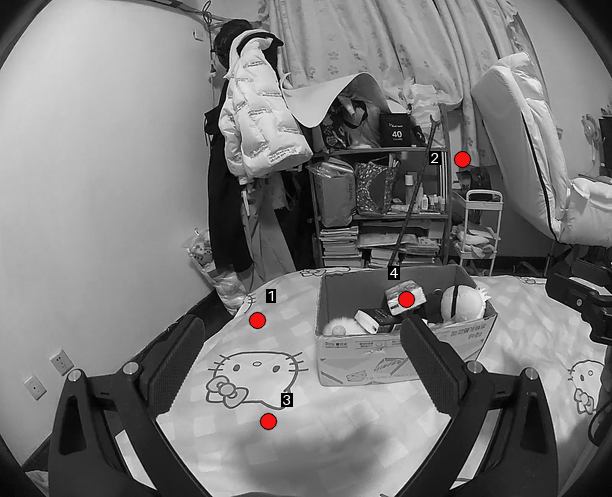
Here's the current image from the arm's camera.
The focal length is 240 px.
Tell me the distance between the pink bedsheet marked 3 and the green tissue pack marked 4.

0.25 m

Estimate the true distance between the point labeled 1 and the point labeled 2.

1.28 m

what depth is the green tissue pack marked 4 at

0.30 m

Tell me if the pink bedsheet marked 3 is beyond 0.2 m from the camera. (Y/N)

Y

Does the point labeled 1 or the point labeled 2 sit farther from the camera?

the point labeled 2

